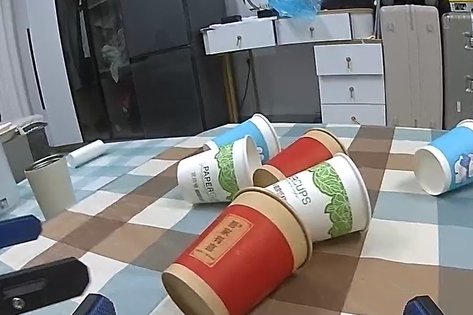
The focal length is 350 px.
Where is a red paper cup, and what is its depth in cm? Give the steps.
Location: (257, 242)
Edge pixels: (206, 229), (270, 293)
Size in the image = √((270 − 206)² + (293 − 229)²) = 91 px
Actual size ≈ 5.8 cm
Distance from the camera = focal length × actual size ÷ size in the image = 350 × 5.8 ÷ 91 = 22.3 cm
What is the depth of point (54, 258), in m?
0.328
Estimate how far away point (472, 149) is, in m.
0.316
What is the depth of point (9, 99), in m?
2.531
